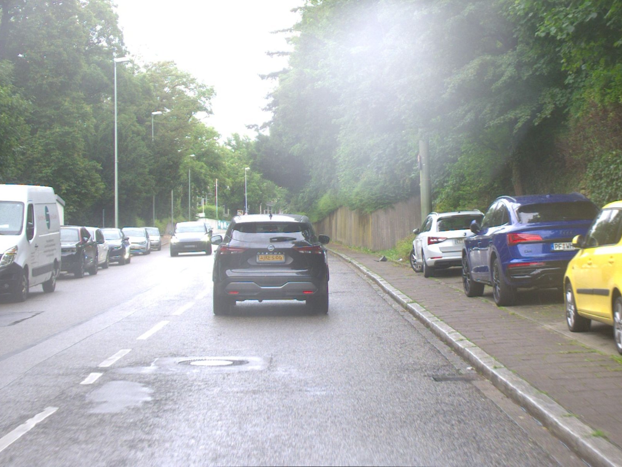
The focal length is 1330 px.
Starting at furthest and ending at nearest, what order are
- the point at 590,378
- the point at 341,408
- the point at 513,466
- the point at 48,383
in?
the point at 48,383 > the point at 590,378 > the point at 341,408 > the point at 513,466

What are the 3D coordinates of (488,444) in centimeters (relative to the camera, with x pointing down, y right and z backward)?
(142, 120, -900)

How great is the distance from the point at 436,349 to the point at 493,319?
282 centimetres

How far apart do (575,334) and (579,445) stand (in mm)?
7223

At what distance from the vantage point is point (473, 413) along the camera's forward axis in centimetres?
1034

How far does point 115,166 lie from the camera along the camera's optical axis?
75.3 m

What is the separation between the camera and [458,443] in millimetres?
8981

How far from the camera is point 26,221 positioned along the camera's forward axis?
28635 mm

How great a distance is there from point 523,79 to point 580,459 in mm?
22854

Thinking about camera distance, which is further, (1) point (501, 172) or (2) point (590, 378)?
(1) point (501, 172)

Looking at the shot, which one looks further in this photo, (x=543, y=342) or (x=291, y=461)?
(x=543, y=342)

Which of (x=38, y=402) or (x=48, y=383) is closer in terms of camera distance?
(x=38, y=402)

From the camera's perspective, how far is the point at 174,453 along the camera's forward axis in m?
8.59

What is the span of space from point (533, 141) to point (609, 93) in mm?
8710

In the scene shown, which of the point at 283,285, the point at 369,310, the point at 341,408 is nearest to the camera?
the point at 341,408

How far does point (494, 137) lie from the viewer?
34.1 metres

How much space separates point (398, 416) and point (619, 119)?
16.6m

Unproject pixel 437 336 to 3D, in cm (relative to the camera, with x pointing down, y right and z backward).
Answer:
(133, 165, -1737)

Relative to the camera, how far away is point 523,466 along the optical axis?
8.21m

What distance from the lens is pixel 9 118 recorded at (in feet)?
128

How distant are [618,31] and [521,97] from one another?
10.6 m

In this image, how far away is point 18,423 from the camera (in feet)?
33.3

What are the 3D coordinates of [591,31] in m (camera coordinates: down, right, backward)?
(-3.08, 4.30, -20.41)
